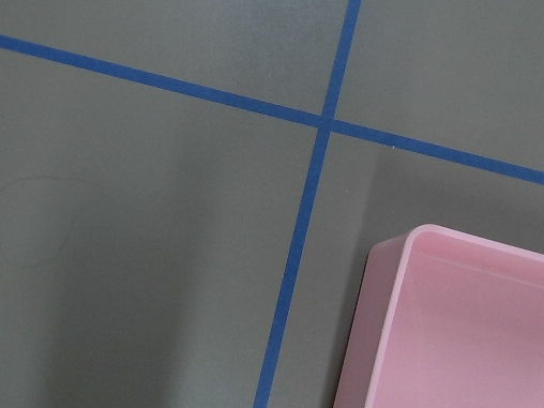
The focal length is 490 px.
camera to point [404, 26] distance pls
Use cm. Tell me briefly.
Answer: It's 40.0 cm away.
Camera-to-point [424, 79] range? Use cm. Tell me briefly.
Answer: It's roughly 39.8 cm from the lens.
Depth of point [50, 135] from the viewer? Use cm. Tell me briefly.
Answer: Depth: 37.3 cm.
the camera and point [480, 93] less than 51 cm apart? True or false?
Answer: True
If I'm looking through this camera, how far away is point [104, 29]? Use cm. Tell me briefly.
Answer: It's 38.1 cm away.
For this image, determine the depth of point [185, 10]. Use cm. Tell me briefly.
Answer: 38.7 cm, roughly.
